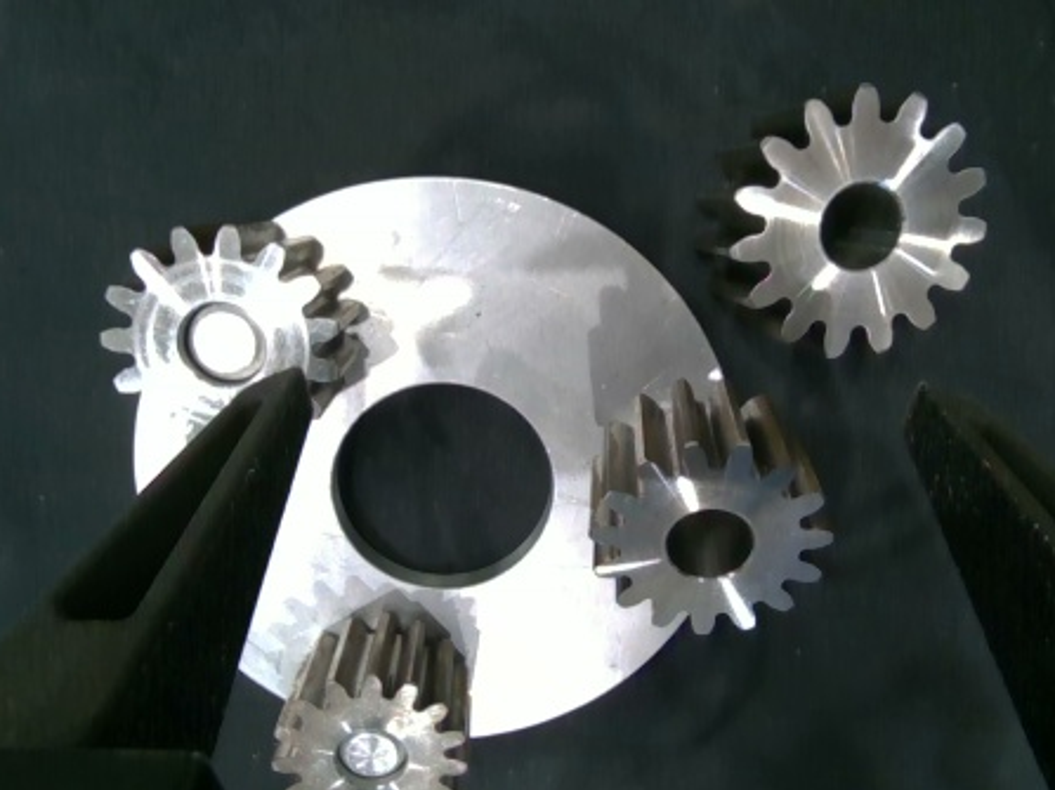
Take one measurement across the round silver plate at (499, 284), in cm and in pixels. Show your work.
Physical size ≈ 11.2 cm
Edge pixels: (467, 660), (505, 188)
Size in pixels = √((505 - 467)² + (660 - 188)²) = 474 px
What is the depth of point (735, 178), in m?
0.161
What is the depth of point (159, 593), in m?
0.079
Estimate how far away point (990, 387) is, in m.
0.187
